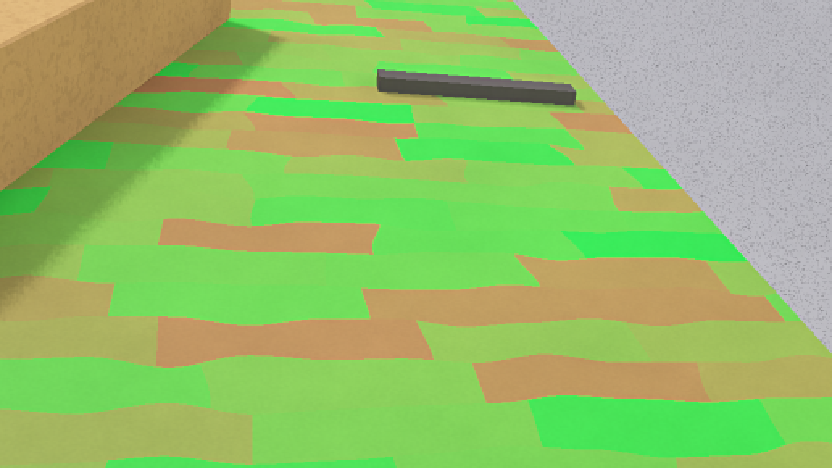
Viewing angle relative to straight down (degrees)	64
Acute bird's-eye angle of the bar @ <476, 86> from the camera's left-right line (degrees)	6
